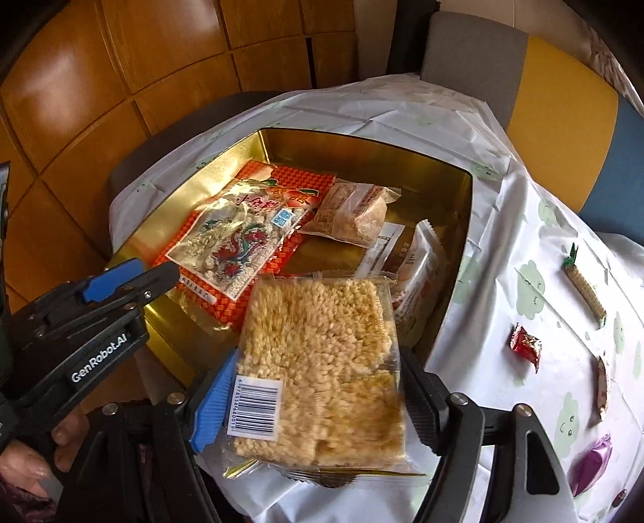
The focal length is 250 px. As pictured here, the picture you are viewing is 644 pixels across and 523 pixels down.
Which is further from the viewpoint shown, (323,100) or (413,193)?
(323,100)

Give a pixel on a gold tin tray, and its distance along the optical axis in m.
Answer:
(362,144), 0.236 m

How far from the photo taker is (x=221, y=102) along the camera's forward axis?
59.3cm

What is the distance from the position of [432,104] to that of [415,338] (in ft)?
1.81

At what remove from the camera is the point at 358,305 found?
4.45 inches

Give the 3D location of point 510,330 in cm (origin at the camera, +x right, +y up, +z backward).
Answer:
(16.2, -4.1, -15.6)

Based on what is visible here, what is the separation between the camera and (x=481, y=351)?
0.492 ft

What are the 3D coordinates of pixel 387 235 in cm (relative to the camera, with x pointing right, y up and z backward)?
(6.1, 3.9, -20.5)

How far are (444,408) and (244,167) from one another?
328mm

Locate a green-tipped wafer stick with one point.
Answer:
(583,285)

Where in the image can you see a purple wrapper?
(591, 462)

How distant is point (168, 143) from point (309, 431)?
0.67 metres

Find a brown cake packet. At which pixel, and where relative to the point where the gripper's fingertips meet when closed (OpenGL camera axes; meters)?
(353, 209), offset (0.031, 0.097, -0.073)

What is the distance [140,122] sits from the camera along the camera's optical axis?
505 mm

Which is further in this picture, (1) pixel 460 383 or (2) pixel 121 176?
(2) pixel 121 176

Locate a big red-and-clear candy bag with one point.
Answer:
(241, 237)

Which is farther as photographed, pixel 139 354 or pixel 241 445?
pixel 139 354

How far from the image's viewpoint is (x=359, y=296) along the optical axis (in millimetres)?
116

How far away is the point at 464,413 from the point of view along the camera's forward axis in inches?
2.39

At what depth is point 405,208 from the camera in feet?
0.77

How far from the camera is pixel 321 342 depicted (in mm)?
103

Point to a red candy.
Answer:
[525,346]

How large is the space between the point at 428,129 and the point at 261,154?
0.28 meters
